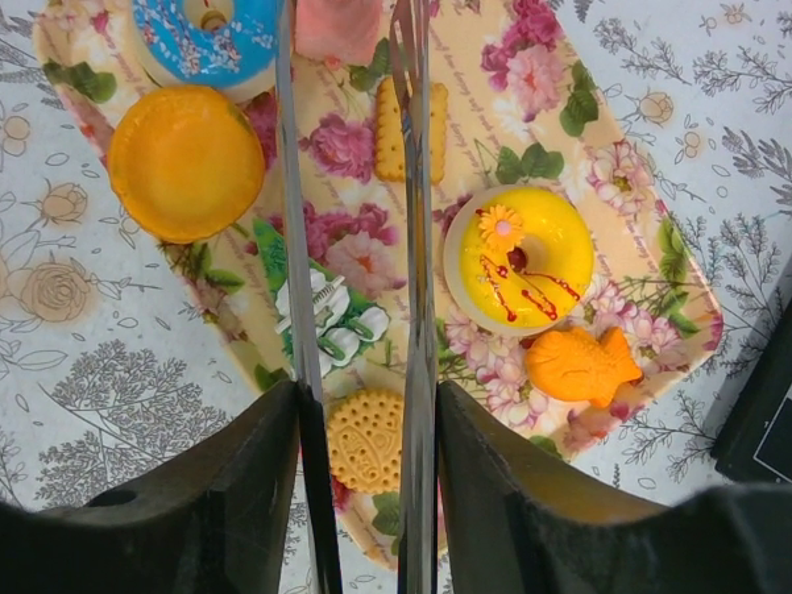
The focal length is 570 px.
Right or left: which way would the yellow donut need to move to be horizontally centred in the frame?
left
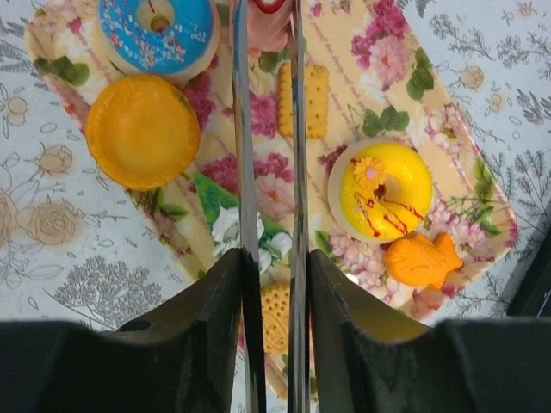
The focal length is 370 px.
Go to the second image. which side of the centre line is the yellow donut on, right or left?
left
